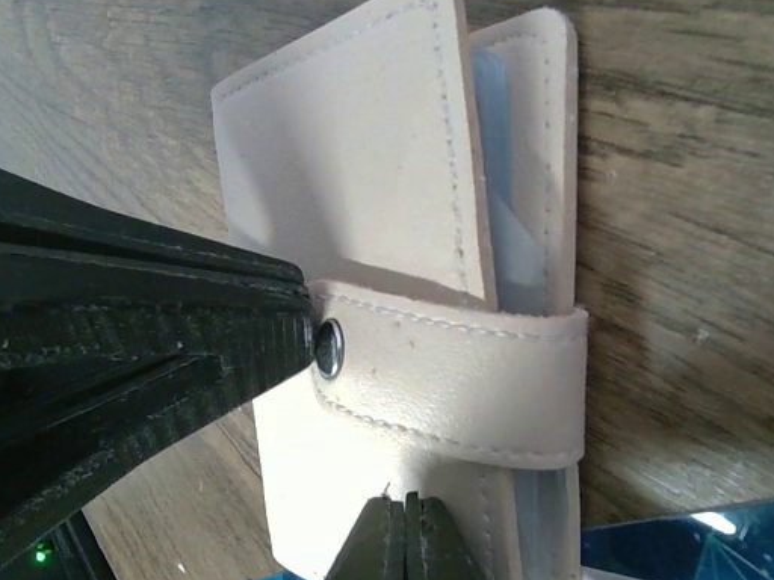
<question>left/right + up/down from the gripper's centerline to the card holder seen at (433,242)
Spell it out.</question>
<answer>Right zero centimetres; up five centimetres</answer>
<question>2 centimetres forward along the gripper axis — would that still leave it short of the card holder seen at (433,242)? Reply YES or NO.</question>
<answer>NO</answer>
